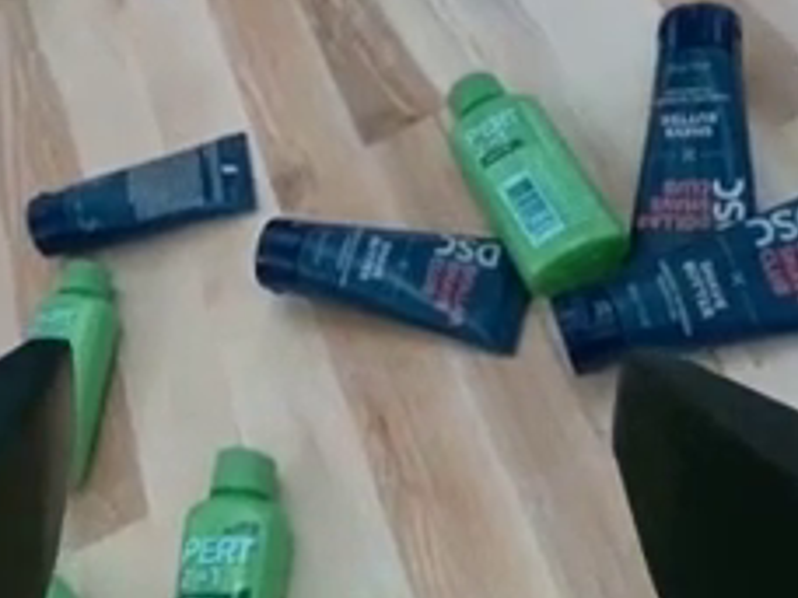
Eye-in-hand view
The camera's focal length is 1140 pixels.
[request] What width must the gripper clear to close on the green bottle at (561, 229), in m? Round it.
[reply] around 0.04m
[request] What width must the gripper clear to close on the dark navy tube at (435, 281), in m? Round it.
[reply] around 0.03m
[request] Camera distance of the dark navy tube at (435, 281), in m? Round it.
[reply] around 0.41m
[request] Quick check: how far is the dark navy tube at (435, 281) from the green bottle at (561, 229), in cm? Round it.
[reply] around 5cm
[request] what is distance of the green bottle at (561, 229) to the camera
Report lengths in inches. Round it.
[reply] around 15in
